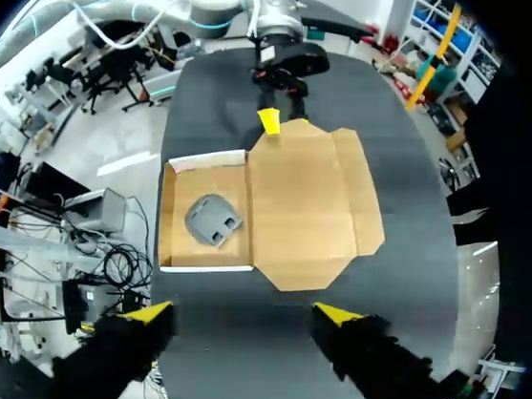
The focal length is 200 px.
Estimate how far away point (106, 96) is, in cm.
172.8
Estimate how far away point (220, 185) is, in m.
0.357
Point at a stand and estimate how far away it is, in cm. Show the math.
Location: (212, 219)
Edge pixels: (194, 237), (229, 202)
Size in the image = √((229 − 194)² + (237 − 202)²) = 49 px
Actual size ≈ 8.4 cm
Depth = focal length × actual size / size in the image = 200 × 8.4 / 49 = 34.3 cm
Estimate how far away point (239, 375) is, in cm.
27.8
